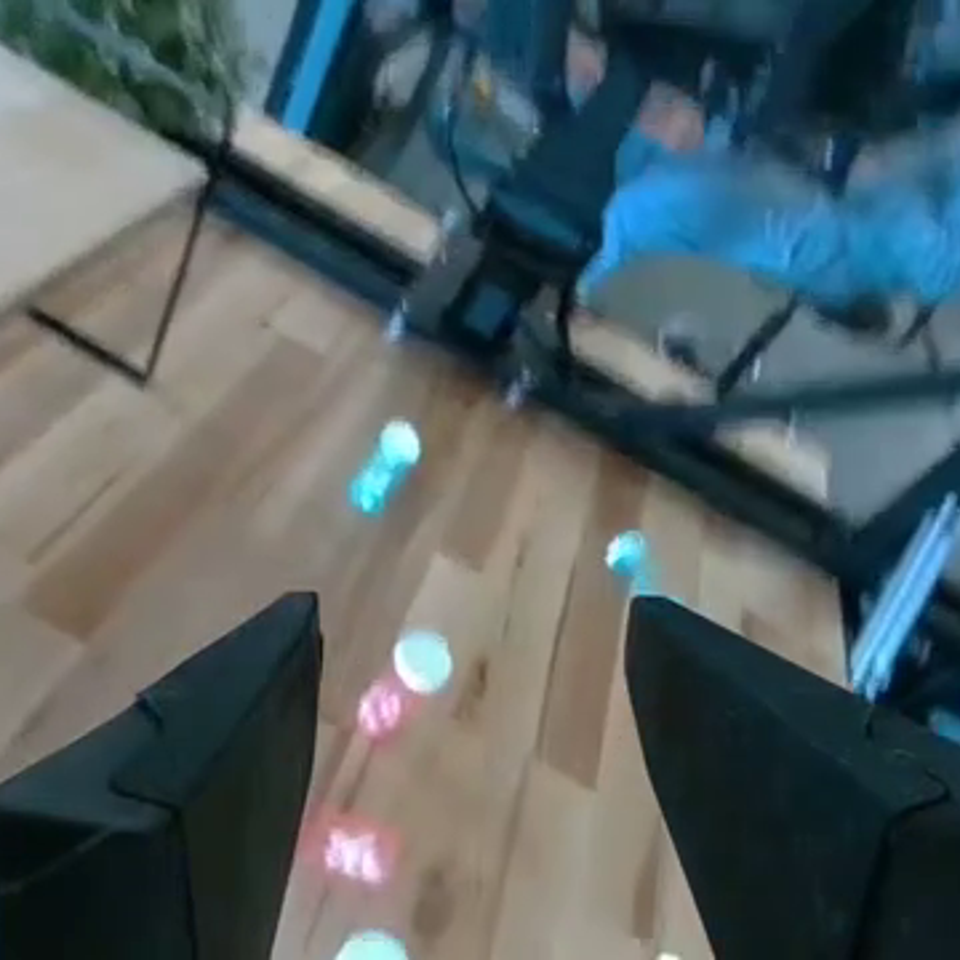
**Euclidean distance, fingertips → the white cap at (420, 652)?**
374 millimeters.

